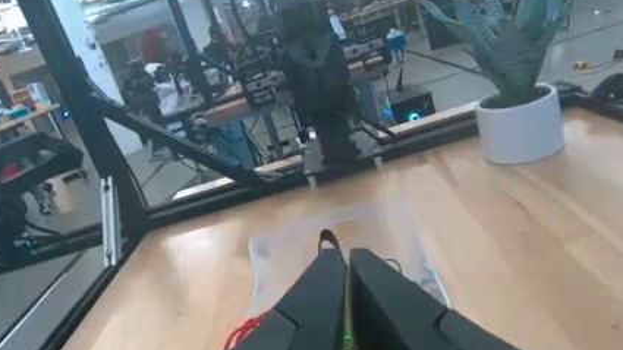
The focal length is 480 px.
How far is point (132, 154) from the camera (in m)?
0.837
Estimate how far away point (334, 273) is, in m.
0.089
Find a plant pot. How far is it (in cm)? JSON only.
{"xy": [519, 129], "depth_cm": 57.6}
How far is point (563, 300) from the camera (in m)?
0.349
